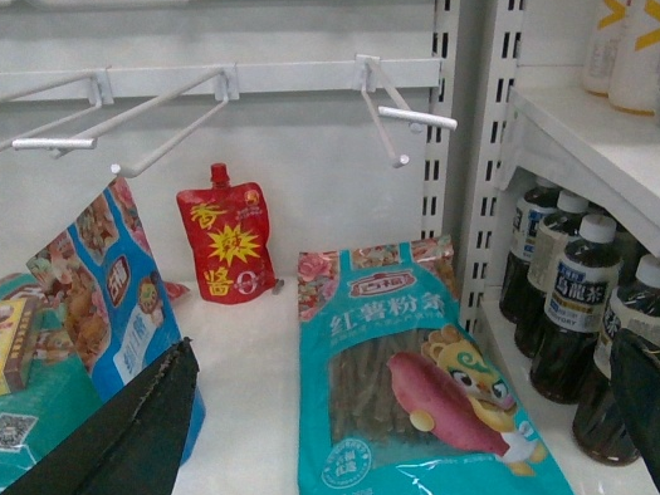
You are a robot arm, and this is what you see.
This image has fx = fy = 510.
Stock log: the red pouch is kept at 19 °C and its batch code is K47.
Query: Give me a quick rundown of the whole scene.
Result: A white store-style shelf holds packaged foods, including a red spouted pouch, a teal bag with a cartoon character on it, and a blue bag at the left. Dark bottles with white caps stand on a shelf at the right, and empty white display hooks stick out above. Black gripper fingers show at the lower left and right edges.
Query: I'm checking: the red sauce pouch at (228, 241) further than 26 cm from the camera?
Result: yes
Query: How far from the point at (425, 401) is the red sauce pouch at (228, 241)? Report lengths in centimetres. Number only.
Result: 30.7
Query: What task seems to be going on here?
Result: Probably picking or restocking shelf items
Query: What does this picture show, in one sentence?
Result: A gripper's view of a white shelf with bagged foods, a red pouch and dark bottled drinks under empty display hooks.
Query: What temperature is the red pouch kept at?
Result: The red pouch is kept at 19 °C.
